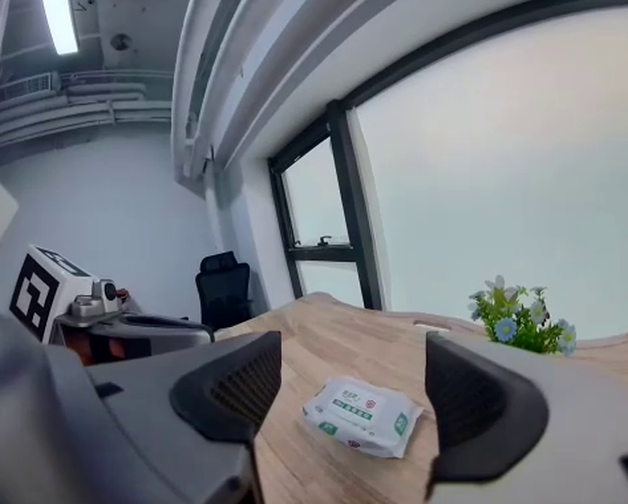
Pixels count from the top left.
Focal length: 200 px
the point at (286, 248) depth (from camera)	1832 mm
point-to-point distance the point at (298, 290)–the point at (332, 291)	468 mm
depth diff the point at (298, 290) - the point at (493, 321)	1616 mm
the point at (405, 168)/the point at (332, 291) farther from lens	The point at (332, 291)
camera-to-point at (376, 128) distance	896 mm
